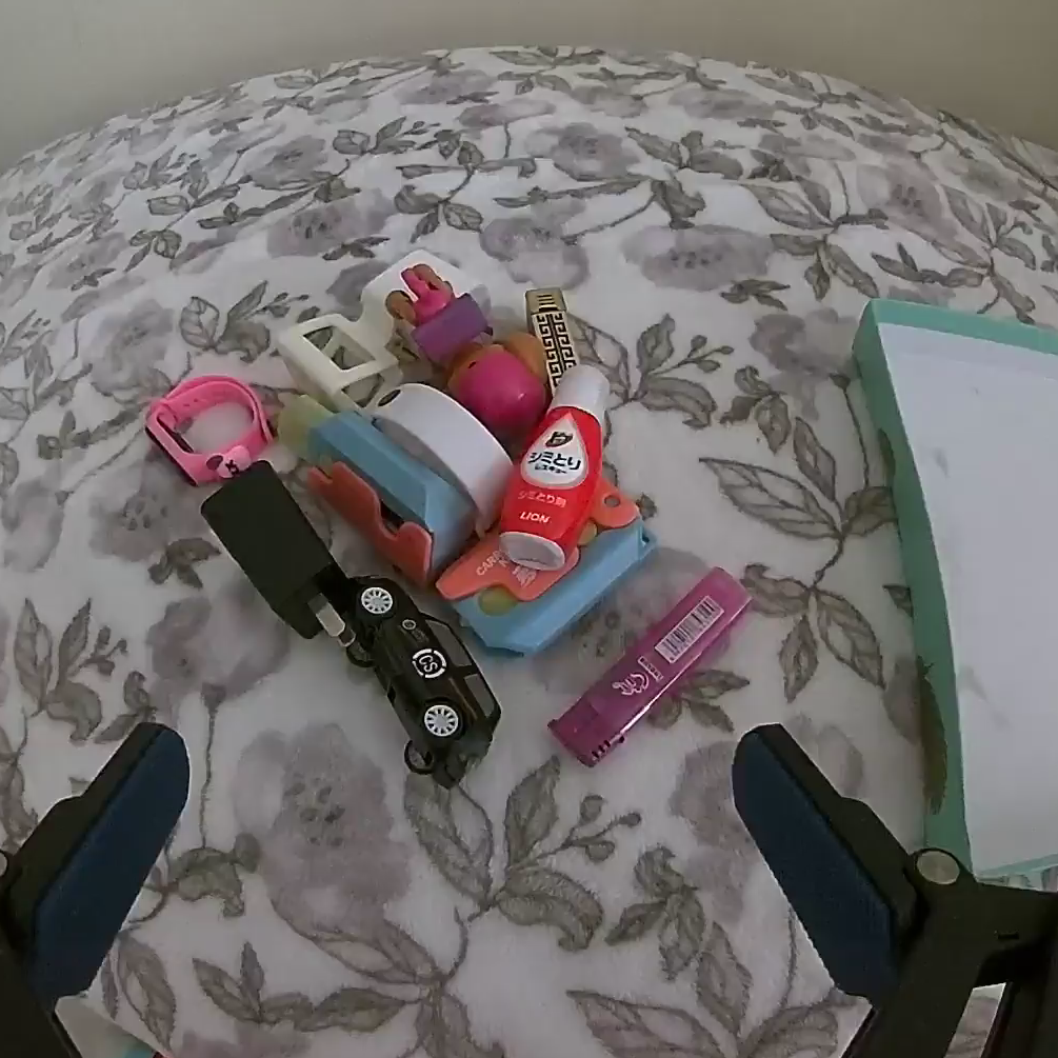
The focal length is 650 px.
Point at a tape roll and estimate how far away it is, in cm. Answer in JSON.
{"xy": [415, 417], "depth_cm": 21.2}
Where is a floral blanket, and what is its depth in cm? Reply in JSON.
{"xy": [555, 973], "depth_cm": 16.8}
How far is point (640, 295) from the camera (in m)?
0.281
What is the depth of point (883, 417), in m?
0.217
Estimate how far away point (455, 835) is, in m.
0.194
